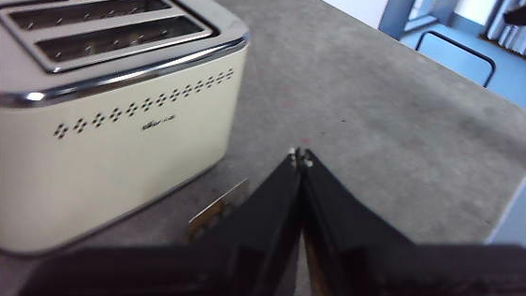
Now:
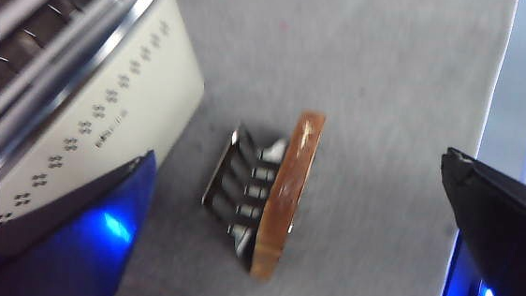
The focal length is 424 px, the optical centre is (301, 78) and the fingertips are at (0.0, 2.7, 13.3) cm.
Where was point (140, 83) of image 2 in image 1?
[193, 103]
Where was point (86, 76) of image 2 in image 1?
[168, 66]
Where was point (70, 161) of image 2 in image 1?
[121, 123]
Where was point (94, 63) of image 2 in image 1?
[176, 62]
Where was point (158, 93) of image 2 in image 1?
[198, 122]
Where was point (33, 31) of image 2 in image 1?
[142, 35]
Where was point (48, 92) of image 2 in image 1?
[132, 67]
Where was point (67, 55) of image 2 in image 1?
[156, 53]
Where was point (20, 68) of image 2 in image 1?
[120, 47]
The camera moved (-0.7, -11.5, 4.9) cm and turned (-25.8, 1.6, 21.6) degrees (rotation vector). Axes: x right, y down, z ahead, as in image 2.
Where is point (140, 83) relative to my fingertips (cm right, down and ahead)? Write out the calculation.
In image 1: (193, 103)
Lens distortion: small
With the camera's turn undone = (193, 103) rotated by (25.8, -1.6, -21.6) degrees = (154, -47)
Shift in y = -47 - 83 = -130 px
Pixels from centre = -47 - 78 = -125 px
Depth = (focal length * move down - pixels from centre * move ahead) / shift = (424 * (-11.5) - (-125) * 4.9) / (-130) = (-4876 - (-612.5)) / (-130) = -4263.5 / (-130) = 32.8 cm
Right of the camera: about -12.3 cm
Down from the camera: about 0.4 cm
Offset = (right, down, depth) - fingertips = (-12.3, 0.4, 32.8) - (0.0, 2.7, 13.3) = (-12.3, -2.3, 19.5) cm
Between the fingers? no
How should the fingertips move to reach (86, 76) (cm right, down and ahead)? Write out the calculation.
In image 1: (168, 66)
Lens distortion: small
With the camera's turn undone = (168, 66) rotated by (25.8, -1.6, -21.6) degrees = (109, -76)
Shift in y = -76 - 76 = -152 px
Pixels from centre = -76 - 78 = -154 px
Depth = (focal length * move down - pixels from centre * move ahead) / shift = (424 * (-11.5) - (-154) * 4.9) / (-152) = (-4876 - (-754.6)) / (-152) = -4121.4 / (-152) = 27.1 cm
Right of the camera = (x - centre x) * depth / focal length = (86 - 301) * 27.1 / 424 = -13.7 cm
Down from the camera = (y - centre y) * depth / focal length = (76 - 78) * 27.1 / 424 = -0.1 cm
Offset = (right, down, depth) - fingertips = (-13.7, -0.1, 27.1) - (0.0, 2.7, 13.3) = (-13.7, -2.8, 13.8) cm
Between the fingers? no
